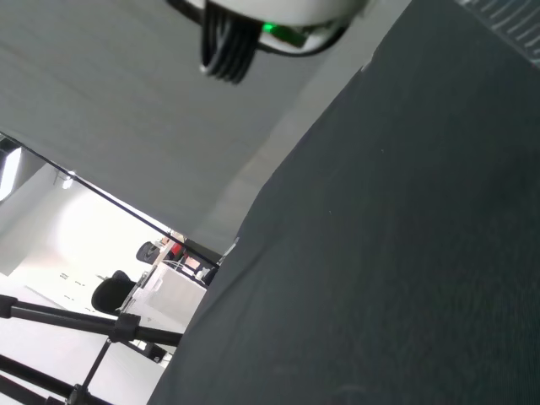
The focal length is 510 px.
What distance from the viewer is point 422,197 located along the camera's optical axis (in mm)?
268

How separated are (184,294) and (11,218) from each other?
3952 mm

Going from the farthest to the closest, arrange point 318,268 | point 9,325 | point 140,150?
point 9,325 → point 140,150 → point 318,268

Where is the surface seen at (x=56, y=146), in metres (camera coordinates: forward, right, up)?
(2.051, -0.853, 0.226)

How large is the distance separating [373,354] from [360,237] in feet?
0.350

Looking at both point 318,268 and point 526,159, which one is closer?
point 526,159

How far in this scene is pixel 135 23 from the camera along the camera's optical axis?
1569mm

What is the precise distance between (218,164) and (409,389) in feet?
5.720

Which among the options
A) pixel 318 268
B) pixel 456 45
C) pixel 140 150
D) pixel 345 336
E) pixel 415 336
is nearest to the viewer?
pixel 415 336

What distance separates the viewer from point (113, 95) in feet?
5.873

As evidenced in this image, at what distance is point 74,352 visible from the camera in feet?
11.442

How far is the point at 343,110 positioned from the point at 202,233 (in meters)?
1.628

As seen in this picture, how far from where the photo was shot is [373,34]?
148.1 cm

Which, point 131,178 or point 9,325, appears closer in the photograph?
point 131,178

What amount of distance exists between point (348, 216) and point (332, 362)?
135mm

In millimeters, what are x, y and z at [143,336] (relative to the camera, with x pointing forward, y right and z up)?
(724, -180, -186)

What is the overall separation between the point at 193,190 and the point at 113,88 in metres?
0.486

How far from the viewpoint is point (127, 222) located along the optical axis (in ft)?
19.200

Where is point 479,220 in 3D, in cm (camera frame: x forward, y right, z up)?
(20.5, 8.2, -0.7)

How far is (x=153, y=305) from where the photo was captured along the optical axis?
2.258 meters

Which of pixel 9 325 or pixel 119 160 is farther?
pixel 9 325

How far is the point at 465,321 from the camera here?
17.5cm

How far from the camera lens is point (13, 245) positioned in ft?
17.753
